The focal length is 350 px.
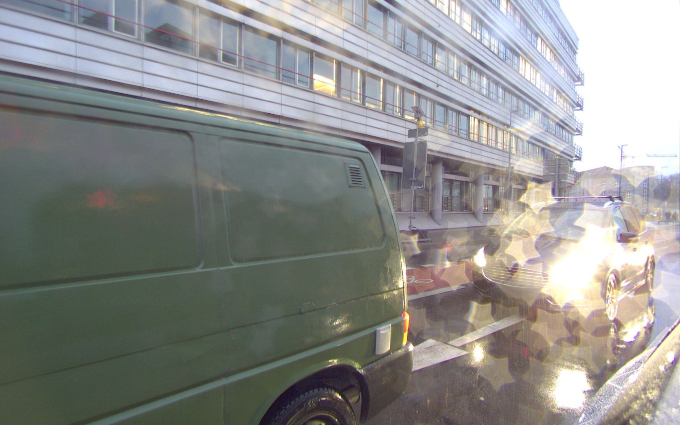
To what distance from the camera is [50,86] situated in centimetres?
114

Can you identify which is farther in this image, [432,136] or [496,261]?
[432,136]

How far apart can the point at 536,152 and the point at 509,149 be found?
6872 millimetres

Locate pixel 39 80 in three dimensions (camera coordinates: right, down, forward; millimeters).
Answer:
(-938, -390, 1112)

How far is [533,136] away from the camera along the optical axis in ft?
103

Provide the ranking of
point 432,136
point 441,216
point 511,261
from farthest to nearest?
point 441,216 → point 432,136 → point 511,261

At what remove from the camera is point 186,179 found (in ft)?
4.52

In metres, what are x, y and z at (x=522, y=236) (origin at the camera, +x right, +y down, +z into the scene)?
(3.05, 0.43, 5.74)

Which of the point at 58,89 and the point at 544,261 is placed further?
the point at 544,261

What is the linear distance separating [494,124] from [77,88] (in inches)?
1111

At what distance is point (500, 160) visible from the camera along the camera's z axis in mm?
26154

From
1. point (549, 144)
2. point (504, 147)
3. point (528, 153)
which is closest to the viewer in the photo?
point (504, 147)

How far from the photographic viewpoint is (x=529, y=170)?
30882 mm

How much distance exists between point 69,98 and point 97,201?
338 millimetres

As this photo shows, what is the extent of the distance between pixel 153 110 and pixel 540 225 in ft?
24.9

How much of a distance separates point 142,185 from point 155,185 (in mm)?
39

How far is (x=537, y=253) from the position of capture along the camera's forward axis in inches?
194

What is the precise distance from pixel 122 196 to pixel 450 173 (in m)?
23.7

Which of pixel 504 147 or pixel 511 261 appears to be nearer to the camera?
pixel 511 261

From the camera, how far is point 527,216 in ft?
21.4

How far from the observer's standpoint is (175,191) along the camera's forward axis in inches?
47.9

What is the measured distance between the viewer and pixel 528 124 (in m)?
30.3

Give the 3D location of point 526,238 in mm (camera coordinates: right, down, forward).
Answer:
(2992, 459, 5504)
